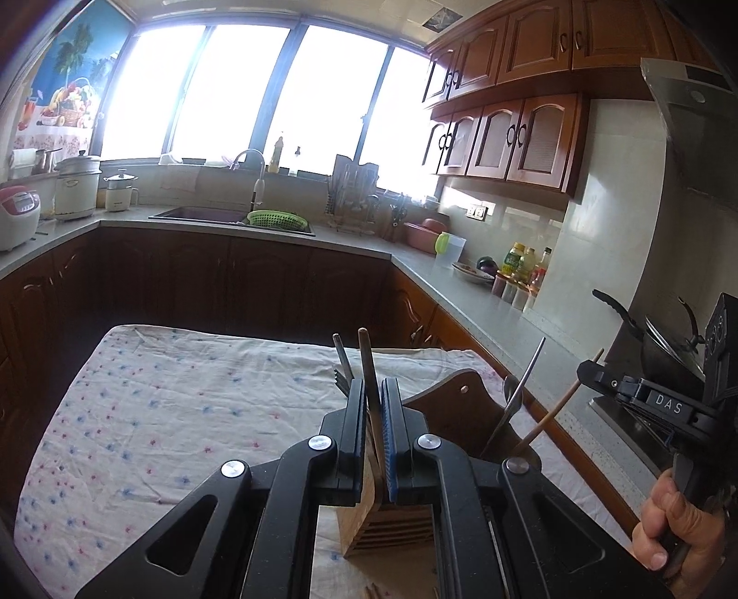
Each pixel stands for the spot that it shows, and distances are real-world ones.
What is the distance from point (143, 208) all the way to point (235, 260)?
746 mm

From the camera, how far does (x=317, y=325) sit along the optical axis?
133.3cm

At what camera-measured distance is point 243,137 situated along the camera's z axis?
4.654 ft

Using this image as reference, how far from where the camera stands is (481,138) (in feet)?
3.576

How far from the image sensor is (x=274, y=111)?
1385 millimetres

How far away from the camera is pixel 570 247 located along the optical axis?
2.419 feet

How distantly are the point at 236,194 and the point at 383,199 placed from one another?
2.790ft

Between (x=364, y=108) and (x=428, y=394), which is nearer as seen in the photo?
(x=428, y=394)

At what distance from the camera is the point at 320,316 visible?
4.317 feet

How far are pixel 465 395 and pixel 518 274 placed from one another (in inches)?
43.30

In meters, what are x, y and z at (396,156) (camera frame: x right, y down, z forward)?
(0.157, -1.099, 1.745)

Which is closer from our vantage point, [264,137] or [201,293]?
[201,293]

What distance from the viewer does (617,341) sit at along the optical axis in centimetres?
56.8

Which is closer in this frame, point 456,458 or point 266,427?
point 456,458

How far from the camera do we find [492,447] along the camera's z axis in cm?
22.3

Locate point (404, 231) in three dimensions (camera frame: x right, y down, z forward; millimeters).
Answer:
(188, -510, 1666)

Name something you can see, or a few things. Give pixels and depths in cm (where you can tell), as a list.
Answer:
- metal spoon (519, 392): 22.8 cm
- slotted wooden utensil holder (392, 525): 16.5 cm
- wooden board (457, 396): 20.4 cm
- wooden chopstick (367, 360): 13.6 cm
- fork (343, 384)
- flowered cloth (162, 415): 26.6 cm

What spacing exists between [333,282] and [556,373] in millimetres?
974
